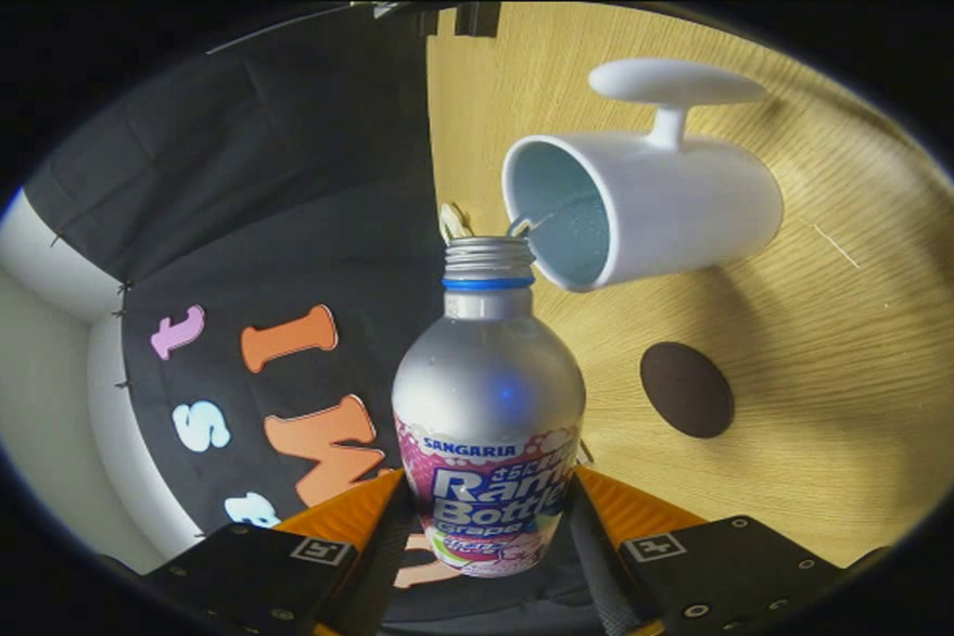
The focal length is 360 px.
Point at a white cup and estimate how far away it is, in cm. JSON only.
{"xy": [673, 196], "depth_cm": 7.1}
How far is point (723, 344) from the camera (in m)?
0.141
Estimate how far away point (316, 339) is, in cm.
63.4
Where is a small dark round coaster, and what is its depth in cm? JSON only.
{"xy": [702, 390], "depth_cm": 16.6}
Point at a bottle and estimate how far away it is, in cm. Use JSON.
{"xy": [491, 381], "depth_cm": 9.2}
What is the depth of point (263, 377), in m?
0.619
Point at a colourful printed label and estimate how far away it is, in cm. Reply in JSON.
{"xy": [485, 484], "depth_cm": 9.8}
